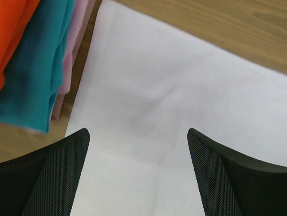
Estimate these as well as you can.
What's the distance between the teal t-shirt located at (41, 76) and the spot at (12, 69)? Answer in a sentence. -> The 3D distance between the teal t-shirt located at (41, 76) and the spot at (12, 69) comes to 1.0 in.
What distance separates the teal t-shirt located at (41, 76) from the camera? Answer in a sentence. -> In this image, the depth of the teal t-shirt located at (41, 76) is roughly 6.0 in.
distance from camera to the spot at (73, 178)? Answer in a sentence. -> From the lens, the spot at (73, 178) is about 4.6 in away.
